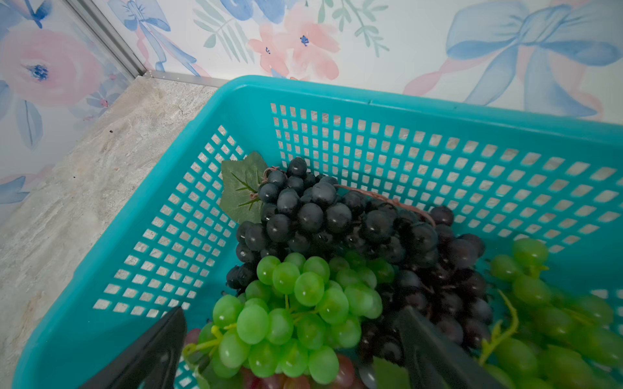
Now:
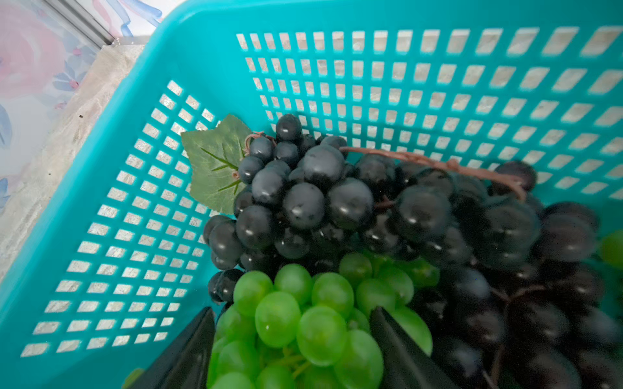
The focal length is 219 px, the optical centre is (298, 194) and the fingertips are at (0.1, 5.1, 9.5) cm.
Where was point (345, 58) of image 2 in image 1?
[340, 129]
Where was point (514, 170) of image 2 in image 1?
[440, 211]
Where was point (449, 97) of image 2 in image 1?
[401, 162]
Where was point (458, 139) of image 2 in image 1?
[409, 188]
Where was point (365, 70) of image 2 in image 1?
[352, 138]
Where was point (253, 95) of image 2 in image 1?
[273, 140]
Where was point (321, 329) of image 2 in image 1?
[310, 283]
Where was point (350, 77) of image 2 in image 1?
[343, 141]
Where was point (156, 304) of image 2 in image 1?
[180, 289]
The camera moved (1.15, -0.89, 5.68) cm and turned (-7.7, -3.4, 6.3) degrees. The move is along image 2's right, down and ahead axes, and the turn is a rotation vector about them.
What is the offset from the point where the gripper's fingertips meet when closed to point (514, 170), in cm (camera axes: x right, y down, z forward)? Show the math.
In image 1: (440, 211)
Lens distortion: small
With the camera's turn undone = (440, 211) rotated by (7.7, 3.4, -6.3) degrees = (459, 165)
Shift in x = 459 - 514 = -55 px
Pixels from centre = 459 - 298 = 161 px
Depth = (focal length * move right - pixels from centre * move ahead) / shift = (219 * 1.15 - 161 * 5.68) / (-55) = (251.85 - 914.48) / (-55) = -662.63 / (-55) = 12.0 cm
Right of the camera = (x - centre x) * depth / focal length = (514 - 298) * 12.0 / 219 = 11.8 cm
Down from the camera = (y - centre y) * depth / focal length = (170 - 194) * 12.0 / 219 = -1.3 cm
Offset = (right, down, depth) - fingertips = (11.8, -1.3, 12.0) - (0.1, 5.1, 9.5) = (11.7, -6.4, 2.5) cm
Between the fingers? no
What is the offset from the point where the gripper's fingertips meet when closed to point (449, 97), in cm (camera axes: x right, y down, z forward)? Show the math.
In image 1: (401, 162)
Lens distortion: small
With the camera's turn undone = (401, 162) rotated by (7.7, 3.4, -6.3) degrees = (415, 117)
Shift in x = 415 - 449 = -34 px
Pixels from centre = 415 - 298 = 117 px
Depth = (focal length * move right - pixels from centre * move ahead) / shift = (219 * 1.15 - 117 * 5.68) / (-34) = (251.85 - 664.56) / (-34) = -412.71 / (-34) = 12.1 cm
Right of the camera ~ 8.4 cm
Down from the camera ~ -5.0 cm
Offset = (right, down, depth) - fingertips = (8.4, -5.0, 12.1) - (0.1, 5.1, 9.5) = (8.3, -10.1, 2.6) cm
Between the fingers? no
